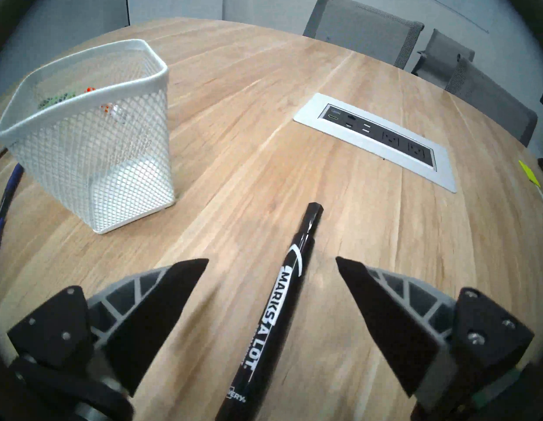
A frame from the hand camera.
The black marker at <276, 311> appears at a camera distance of 12 cm.
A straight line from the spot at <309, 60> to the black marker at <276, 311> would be 56 cm long.
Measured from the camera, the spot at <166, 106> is 11 cm away.
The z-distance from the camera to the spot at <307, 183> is 22 cm.
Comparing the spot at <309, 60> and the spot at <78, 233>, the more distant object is the spot at <309, 60>.
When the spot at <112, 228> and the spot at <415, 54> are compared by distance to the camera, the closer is the spot at <112, 228>.
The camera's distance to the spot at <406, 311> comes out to 6 cm.
